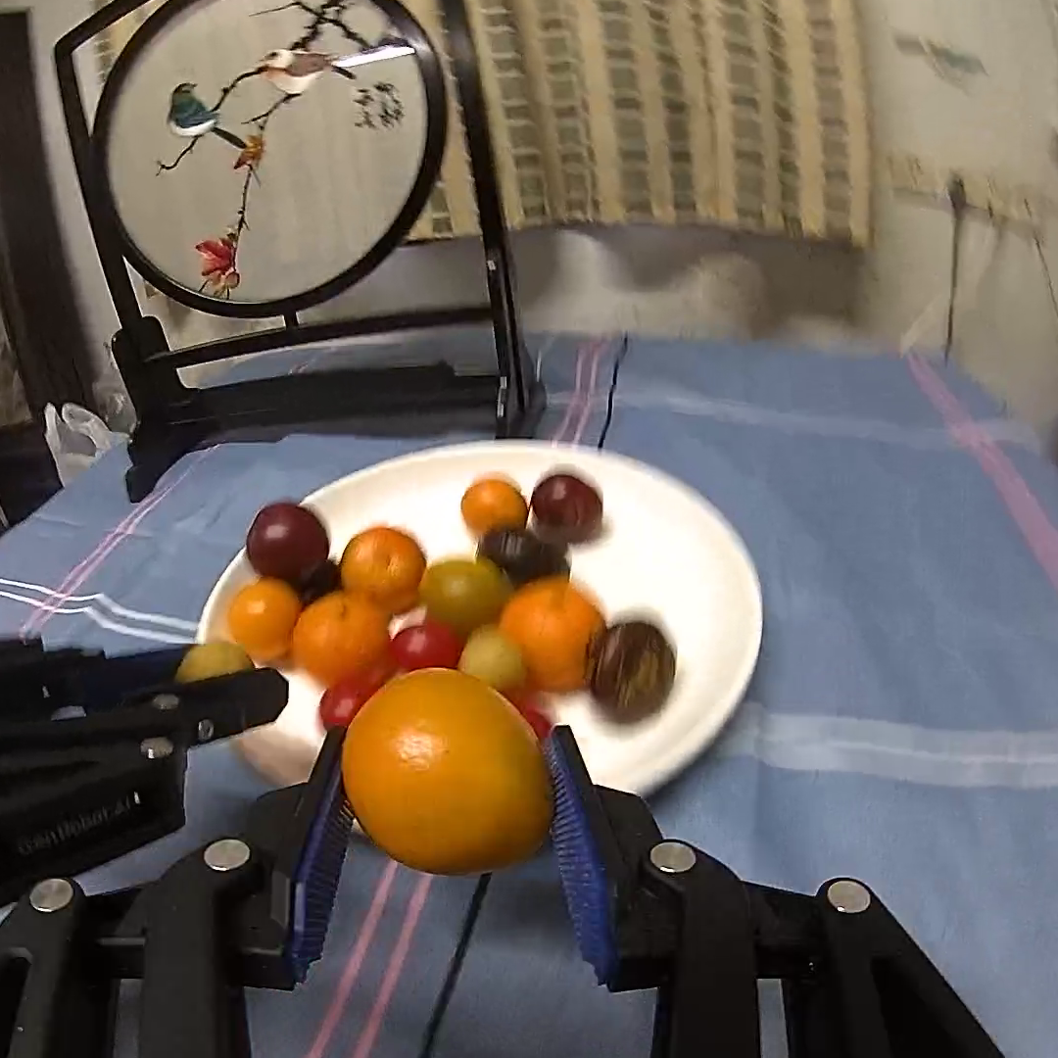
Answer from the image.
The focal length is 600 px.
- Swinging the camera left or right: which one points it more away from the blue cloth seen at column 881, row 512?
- left
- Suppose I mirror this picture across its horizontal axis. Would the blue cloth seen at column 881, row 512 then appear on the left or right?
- right
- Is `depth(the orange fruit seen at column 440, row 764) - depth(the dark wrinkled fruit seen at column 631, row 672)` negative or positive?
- negative
